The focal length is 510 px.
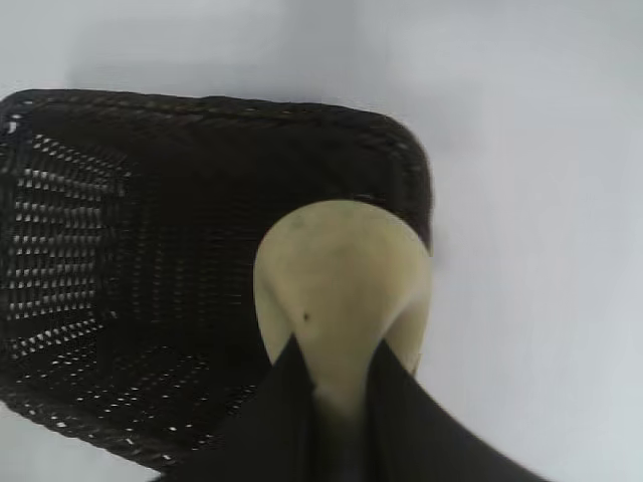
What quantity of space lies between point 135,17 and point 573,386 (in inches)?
16.08

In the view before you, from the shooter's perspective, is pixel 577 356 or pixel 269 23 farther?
pixel 269 23

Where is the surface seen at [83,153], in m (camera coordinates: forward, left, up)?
(0.369, 0.174, 0.054)

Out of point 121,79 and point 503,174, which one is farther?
point 121,79

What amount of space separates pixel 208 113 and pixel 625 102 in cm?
22.7

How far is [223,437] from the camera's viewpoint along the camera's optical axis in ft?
0.240

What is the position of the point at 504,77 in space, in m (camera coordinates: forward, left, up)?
(0.311, -0.107, 0.091)

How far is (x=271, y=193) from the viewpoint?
0.357 m

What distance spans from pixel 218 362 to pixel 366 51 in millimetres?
231

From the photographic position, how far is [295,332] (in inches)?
4.27

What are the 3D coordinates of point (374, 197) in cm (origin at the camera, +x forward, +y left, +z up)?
(33.2, -3.1, 2.0)

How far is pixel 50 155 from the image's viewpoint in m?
0.353

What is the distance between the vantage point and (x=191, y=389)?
314mm

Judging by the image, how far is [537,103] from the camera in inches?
11.91

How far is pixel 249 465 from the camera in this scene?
0.065 meters

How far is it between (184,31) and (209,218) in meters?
0.149

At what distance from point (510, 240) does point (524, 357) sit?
67mm

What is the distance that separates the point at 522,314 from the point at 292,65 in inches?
8.82

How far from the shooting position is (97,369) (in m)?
0.331

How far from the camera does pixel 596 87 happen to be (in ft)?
0.960
